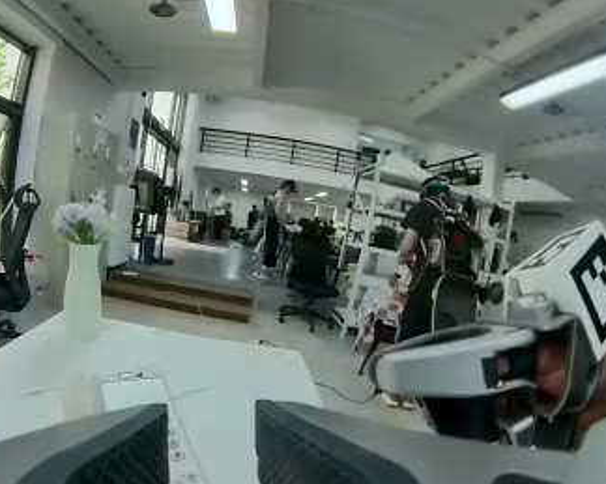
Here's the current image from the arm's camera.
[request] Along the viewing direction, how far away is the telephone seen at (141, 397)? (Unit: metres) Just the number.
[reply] 0.33
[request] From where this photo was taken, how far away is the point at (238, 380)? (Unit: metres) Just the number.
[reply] 0.55
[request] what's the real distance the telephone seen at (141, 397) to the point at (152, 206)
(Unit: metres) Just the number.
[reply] 4.51
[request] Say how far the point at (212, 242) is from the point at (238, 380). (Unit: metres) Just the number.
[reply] 4.11
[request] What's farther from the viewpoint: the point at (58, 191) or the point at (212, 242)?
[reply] point at (212, 242)
